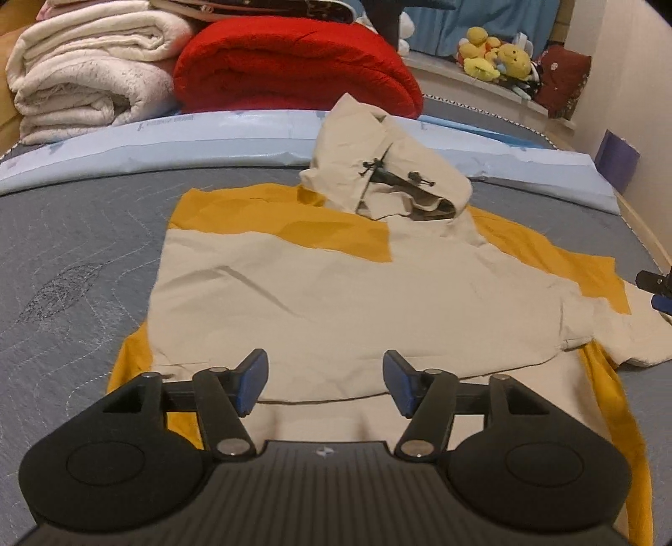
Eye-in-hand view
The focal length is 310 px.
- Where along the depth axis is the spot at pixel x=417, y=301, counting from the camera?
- 33.2 cm
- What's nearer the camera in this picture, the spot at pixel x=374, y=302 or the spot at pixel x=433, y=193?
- the spot at pixel x=374, y=302
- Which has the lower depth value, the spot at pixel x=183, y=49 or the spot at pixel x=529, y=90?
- the spot at pixel x=183, y=49
